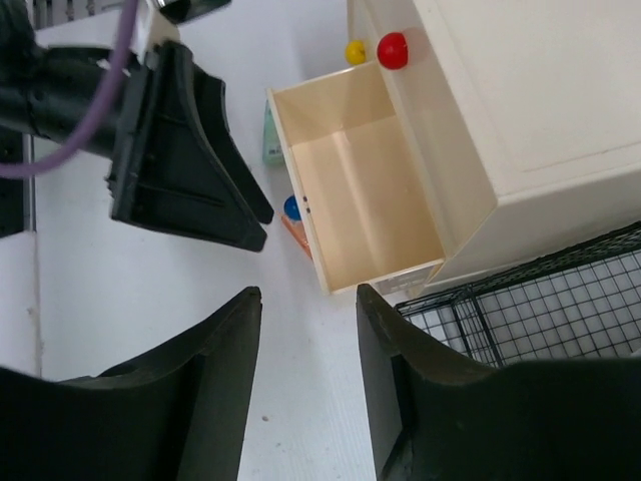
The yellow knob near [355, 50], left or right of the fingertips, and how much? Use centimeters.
right: 3.2
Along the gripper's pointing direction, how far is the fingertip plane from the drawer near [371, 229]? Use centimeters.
12.1
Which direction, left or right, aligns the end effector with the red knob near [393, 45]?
right
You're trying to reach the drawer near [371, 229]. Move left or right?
right
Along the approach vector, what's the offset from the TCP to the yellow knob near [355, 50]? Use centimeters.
23.3
